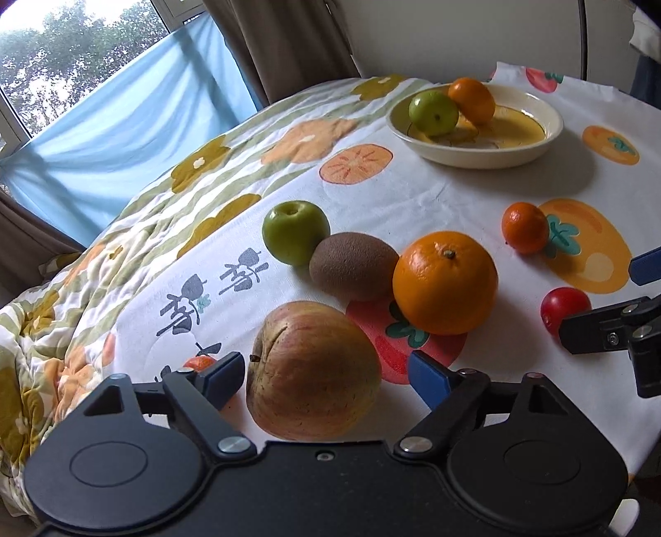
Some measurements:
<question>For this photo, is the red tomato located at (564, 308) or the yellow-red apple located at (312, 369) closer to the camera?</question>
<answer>yellow-red apple</answer>
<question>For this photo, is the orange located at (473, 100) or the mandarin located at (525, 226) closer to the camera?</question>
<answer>mandarin</answer>
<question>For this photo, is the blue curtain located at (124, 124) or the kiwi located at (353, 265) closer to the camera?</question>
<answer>kiwi</answer>
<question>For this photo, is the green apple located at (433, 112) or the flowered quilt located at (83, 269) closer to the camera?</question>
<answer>green apple</answer>
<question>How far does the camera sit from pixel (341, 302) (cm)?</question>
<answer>21.8</answer>
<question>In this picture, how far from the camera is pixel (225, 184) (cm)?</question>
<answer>83.0</answer>
